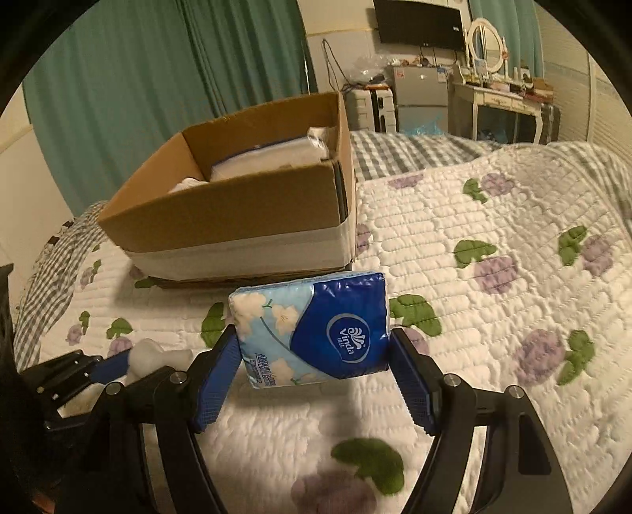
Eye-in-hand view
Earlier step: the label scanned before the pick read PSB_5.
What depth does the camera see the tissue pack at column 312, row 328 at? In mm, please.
around 95 mm
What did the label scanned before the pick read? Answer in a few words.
PSB_5
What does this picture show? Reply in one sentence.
A gripper holds a blue tissue pack above a floral quilted bed, with an open cardboard box behind it and a bedroom in the background.
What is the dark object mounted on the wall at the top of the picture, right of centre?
A television
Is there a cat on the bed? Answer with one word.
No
